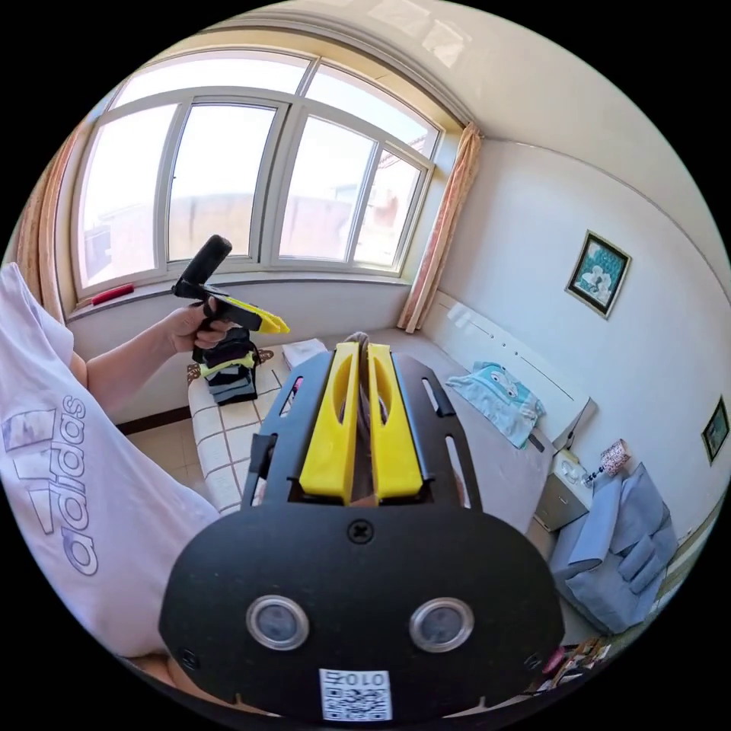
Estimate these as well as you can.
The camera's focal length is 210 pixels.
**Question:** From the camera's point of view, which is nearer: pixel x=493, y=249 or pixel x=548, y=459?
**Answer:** Pixel x=548, y=459.

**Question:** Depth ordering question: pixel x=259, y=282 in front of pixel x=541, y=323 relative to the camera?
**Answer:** Yes.

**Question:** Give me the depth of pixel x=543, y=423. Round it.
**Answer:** Approximately 1.7 metres.

